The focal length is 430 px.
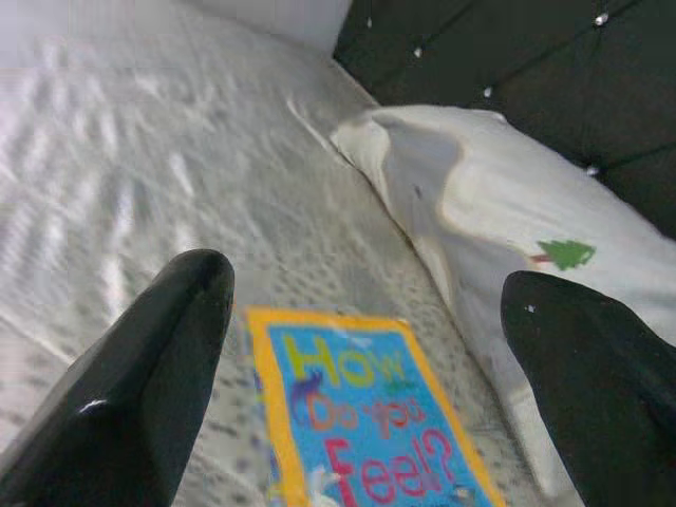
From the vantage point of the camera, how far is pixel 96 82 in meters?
0.563

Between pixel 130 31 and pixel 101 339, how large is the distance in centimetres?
90.2

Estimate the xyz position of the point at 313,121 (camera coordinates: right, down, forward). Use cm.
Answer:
(-5.7, -24.9, 82.9)

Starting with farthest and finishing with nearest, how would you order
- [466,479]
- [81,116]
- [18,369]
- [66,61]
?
[66,61] > [81,116] > [466,479] > [18,369]

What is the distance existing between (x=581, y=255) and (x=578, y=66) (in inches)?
18.60

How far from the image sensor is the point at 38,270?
0.298 m

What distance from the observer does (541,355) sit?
87mm

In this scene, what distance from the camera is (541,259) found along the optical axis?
41.1 centimetres

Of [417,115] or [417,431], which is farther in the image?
[417,115]

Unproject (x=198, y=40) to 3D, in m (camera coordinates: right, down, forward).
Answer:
(-0.311, -0.453, 0.924)

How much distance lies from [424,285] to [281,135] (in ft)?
1.162

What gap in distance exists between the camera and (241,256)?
0.407 meters

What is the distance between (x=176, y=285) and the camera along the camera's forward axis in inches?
3.12

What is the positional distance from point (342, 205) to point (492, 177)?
20.2cm

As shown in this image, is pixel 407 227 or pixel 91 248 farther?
pixel 407 227

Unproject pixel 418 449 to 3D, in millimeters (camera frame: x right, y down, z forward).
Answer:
(55, 142, 309)

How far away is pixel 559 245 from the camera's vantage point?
42.0 cm

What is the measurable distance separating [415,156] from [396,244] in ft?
0.401

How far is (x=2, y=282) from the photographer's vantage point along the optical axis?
279mm

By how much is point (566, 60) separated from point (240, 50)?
2.280ft

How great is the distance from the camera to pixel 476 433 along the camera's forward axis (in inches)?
14.25

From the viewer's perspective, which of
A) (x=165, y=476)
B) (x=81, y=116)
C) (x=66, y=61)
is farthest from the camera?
(x=66, y=61)
